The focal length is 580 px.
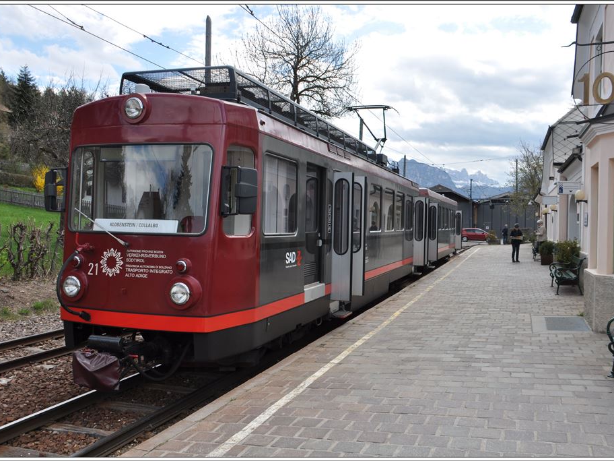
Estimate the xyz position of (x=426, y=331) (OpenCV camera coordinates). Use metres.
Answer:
(1.91, 1.62, 9.33)

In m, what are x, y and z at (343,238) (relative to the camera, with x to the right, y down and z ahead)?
(0.58, 0.13, 9.29)

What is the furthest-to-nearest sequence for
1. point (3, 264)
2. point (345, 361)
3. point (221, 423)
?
1. point (3, 264)
2. point (345, 361)
3. point (221, 423)

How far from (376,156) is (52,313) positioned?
7.75 meters

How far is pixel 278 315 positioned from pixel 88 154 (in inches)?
113

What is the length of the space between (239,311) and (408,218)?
10.4 m

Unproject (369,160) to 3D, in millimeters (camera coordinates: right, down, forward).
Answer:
(1367, -1546, 12841)

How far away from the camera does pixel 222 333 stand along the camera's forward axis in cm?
595

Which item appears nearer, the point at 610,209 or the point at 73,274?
the point at 73,274

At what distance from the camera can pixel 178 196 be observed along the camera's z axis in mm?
5964

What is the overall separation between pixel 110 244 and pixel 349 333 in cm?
436

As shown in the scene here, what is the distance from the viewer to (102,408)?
6086 millimetres

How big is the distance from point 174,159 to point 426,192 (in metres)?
14.0

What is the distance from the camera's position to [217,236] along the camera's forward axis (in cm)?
586

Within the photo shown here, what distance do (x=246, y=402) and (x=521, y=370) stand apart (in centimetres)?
328

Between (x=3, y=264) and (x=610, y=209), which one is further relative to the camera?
(x=3, y=264)

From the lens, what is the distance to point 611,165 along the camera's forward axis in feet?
28.1

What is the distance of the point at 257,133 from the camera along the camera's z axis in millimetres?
6475

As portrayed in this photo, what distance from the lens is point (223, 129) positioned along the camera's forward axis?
601 centimetres

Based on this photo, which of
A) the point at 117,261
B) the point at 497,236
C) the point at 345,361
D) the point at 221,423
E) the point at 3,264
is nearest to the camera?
the point at 221,423

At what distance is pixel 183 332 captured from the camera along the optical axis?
5957 millimetres

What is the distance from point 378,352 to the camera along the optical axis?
7.91 metres
